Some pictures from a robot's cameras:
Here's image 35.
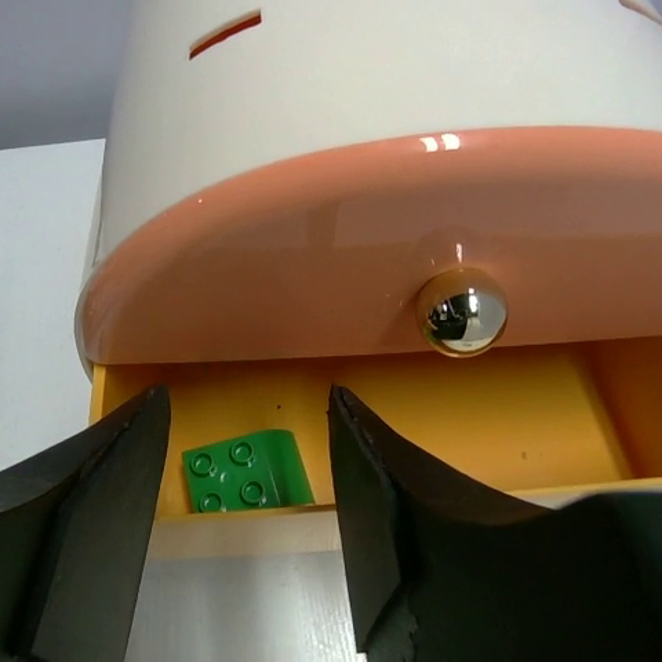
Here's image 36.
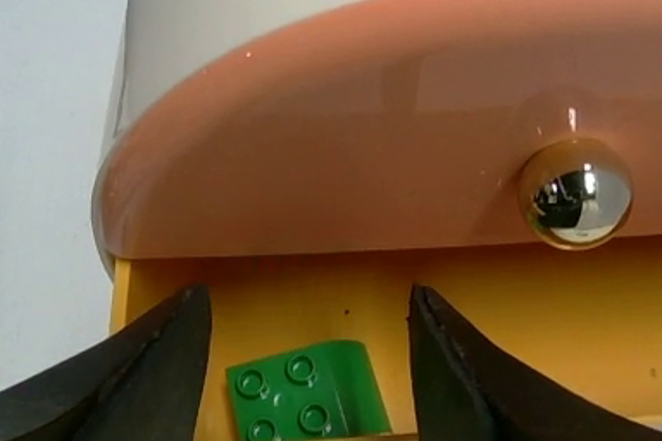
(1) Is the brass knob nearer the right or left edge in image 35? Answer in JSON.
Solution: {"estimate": "right"}
